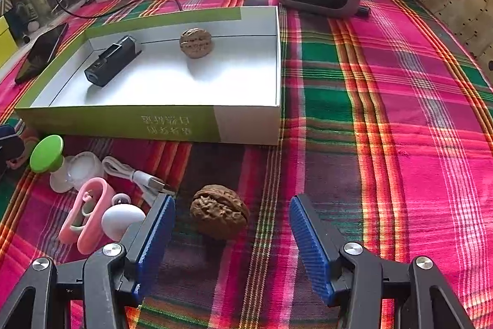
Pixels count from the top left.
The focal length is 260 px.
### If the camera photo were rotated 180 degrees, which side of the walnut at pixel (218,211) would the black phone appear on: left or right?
right

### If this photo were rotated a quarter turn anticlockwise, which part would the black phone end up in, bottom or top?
bottom

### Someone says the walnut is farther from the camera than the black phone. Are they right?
no

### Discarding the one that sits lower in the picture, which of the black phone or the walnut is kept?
the black phone

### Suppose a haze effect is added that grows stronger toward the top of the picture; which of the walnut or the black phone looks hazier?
the black phone

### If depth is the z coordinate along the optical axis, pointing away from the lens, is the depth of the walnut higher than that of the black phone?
no

